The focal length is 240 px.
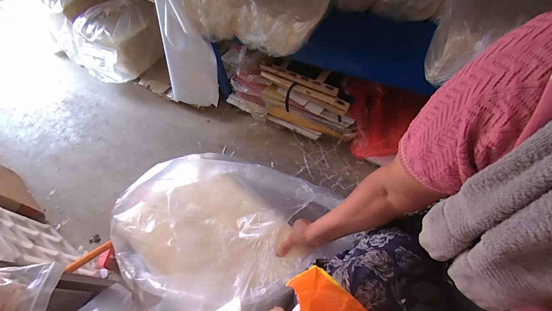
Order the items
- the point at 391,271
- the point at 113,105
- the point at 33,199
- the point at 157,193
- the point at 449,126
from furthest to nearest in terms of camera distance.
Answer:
the point at 113,105, the point at 33,199, the point at 157,193, the point at 391,271, the point at 449,126

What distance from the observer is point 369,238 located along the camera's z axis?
45.0 centimetres

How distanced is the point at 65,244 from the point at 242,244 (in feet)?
2.550

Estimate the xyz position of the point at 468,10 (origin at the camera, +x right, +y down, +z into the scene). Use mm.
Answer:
(447, -337, 562)

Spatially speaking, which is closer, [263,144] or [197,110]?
[263,144]

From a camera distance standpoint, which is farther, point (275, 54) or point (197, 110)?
point (197, 110)

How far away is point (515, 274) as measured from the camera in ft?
0.640

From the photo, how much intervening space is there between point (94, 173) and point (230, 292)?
97.1 cm

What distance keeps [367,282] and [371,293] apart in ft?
0.050

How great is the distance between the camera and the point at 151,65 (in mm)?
1482

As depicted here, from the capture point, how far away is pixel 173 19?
2.587 feet

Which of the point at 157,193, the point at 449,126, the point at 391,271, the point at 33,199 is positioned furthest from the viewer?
the point at 33,199

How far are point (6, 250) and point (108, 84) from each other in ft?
3.613

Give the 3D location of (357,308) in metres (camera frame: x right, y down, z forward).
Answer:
(0.119, 0.223, 0.353)

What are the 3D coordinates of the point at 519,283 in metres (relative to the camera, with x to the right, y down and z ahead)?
(0.197, 0.103, 0.196)

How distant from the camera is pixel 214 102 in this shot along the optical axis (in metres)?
1.159

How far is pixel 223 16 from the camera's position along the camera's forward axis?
750 mm

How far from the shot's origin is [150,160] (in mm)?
1091

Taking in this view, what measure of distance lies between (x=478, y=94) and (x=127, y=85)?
1.634 m

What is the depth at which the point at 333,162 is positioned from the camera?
39.94 inches

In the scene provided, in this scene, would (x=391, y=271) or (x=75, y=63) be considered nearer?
(x=391, y=271)

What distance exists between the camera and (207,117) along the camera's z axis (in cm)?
125.6

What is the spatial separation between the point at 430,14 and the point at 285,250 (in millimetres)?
822
